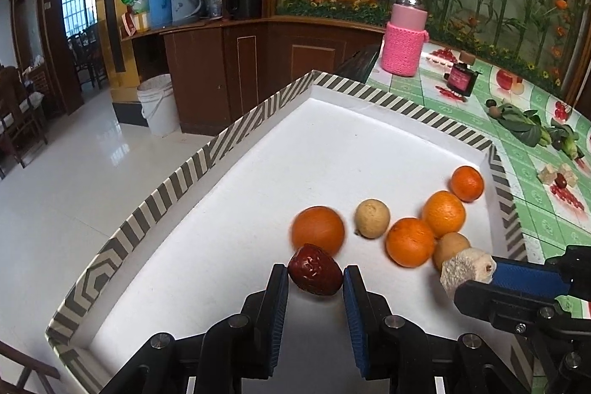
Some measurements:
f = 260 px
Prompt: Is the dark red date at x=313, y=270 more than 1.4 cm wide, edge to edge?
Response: Yes

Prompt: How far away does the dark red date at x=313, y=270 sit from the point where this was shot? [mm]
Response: 115 mm

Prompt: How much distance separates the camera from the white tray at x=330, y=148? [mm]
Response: 226 mm

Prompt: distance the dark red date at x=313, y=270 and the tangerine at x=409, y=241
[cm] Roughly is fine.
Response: 6 cm

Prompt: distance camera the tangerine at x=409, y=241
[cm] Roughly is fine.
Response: 14 cm

